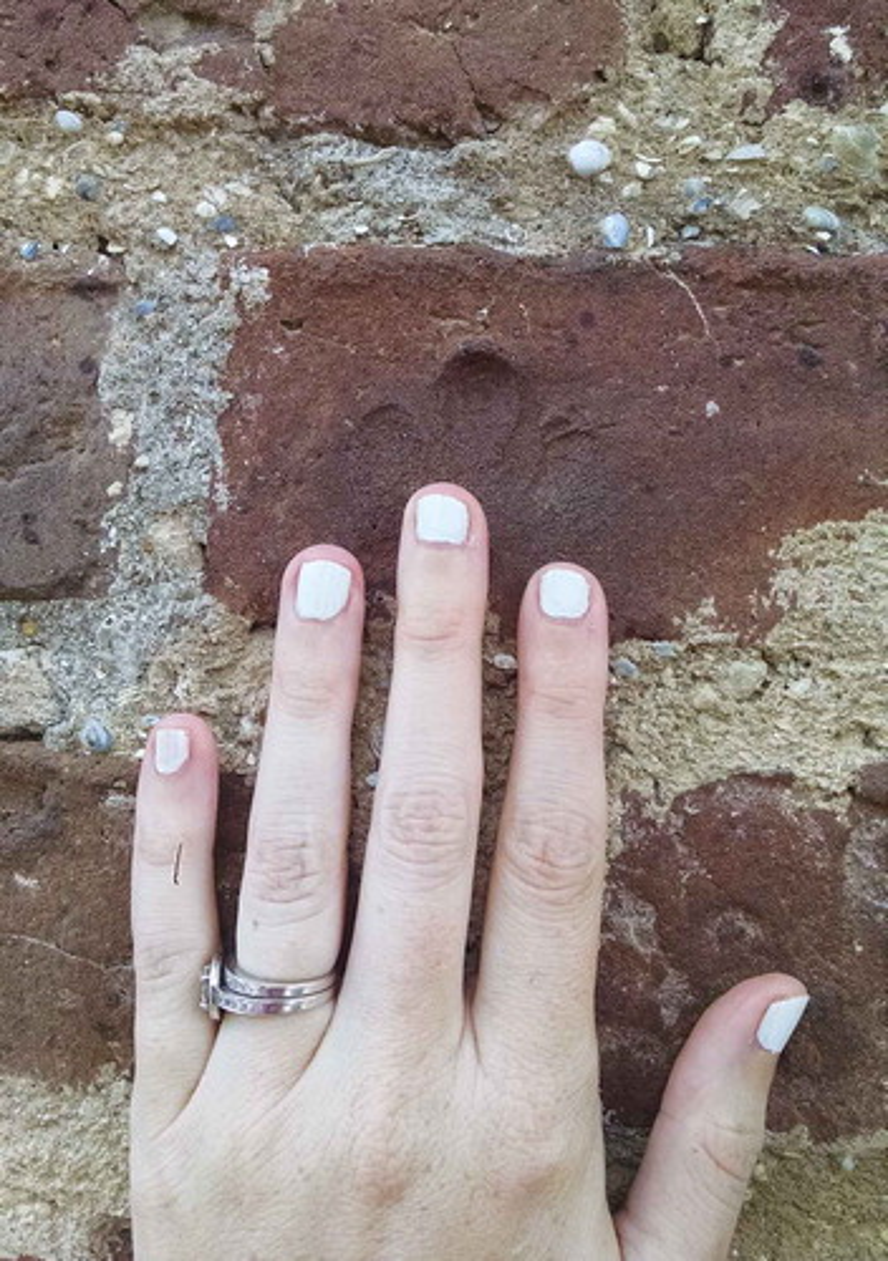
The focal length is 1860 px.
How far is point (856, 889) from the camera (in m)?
0.294
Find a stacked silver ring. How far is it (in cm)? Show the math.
Pixel: (258, 992)
Edge pixels: (200, 987), (331, 997)
Apparent size = sqrt((331 - 200)^2 + (997 - 987)^2) = 131 px
Actual size: about 2.1 cm
Depth = focal length * actual size / apparent size = 1860 * 2.1 / 131 = 29.8 cm
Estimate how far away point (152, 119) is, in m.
0.304
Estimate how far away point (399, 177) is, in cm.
29.9
